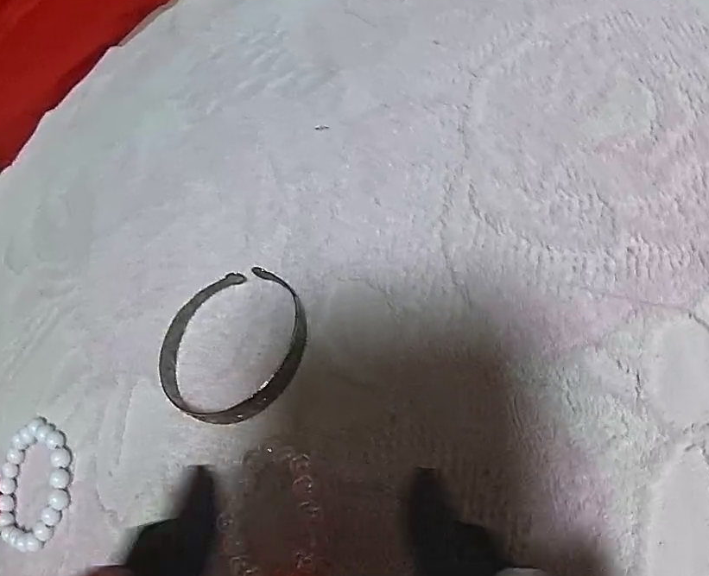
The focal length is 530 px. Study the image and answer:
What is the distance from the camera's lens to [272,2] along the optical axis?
12.71 inches

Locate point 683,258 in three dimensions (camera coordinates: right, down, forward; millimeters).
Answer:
(92, -10, 129)

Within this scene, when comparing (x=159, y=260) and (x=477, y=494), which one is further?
(x=159, y=260)

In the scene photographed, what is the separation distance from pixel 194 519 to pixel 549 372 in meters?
0.10

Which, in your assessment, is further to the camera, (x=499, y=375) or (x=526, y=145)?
(x=526, y=145)

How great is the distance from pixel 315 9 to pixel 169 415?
241 mm

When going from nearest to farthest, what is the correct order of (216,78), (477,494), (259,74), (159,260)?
(477,494), (159,260), (259,74), (216,78)

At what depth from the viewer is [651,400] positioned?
117 millimetres

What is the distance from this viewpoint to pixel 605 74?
0.17m

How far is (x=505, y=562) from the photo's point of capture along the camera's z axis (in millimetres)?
90

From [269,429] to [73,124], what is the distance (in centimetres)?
39.5

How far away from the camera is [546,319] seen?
14.1 centimetres

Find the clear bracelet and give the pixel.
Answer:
(276, 522)

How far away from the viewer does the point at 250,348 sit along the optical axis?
18.9 centimetres

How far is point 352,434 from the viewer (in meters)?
0.15

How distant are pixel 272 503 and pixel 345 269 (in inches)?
3.24

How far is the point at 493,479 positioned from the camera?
128mm

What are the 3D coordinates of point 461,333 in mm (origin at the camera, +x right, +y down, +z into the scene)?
(31, 13, 152)
